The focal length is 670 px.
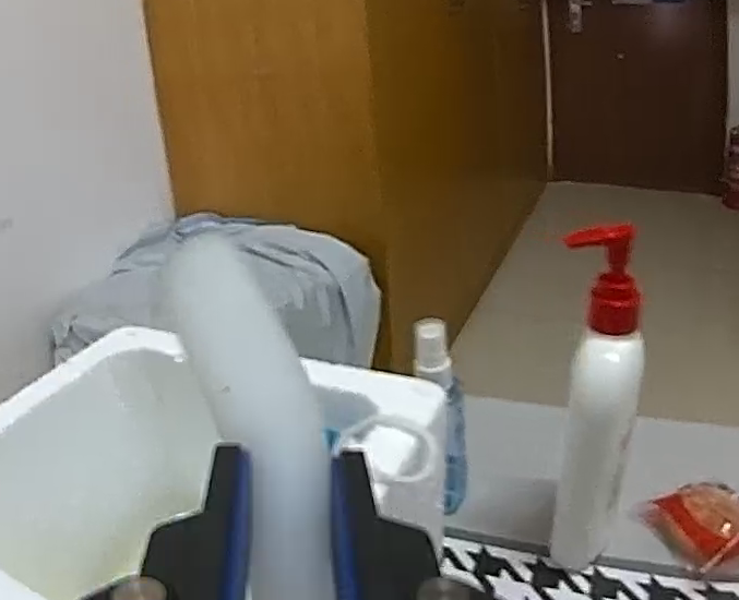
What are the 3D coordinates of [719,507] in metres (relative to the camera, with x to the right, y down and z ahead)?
(0.221, 0.127, 0.362)

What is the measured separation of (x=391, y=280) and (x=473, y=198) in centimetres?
74.7

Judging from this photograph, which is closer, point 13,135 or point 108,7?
point 13,135

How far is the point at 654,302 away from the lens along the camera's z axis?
2324 mm

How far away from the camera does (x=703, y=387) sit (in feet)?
5.936

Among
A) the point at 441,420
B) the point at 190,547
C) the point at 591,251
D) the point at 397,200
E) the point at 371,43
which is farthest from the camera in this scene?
the point at 591,251

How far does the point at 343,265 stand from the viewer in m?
1.464

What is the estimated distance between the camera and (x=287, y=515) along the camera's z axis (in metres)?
0.118

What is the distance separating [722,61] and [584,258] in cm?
155.5

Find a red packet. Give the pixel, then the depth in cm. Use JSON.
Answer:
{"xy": [714, 520], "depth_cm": 35.4}

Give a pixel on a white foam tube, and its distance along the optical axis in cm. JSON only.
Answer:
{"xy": [255, 417], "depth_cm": 12.3}

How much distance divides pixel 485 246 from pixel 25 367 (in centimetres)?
164.7

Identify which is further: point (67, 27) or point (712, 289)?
point (712, 289)

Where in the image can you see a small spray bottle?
[455, 448]

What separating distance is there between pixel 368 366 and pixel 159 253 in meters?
0.563

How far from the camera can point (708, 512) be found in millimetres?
363

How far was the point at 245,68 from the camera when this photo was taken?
1454 millimetres

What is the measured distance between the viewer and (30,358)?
4.270ft

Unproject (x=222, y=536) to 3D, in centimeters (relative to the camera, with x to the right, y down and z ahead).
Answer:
(-2.2, 3.6, 9.5)

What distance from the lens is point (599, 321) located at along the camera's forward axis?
32.4cm
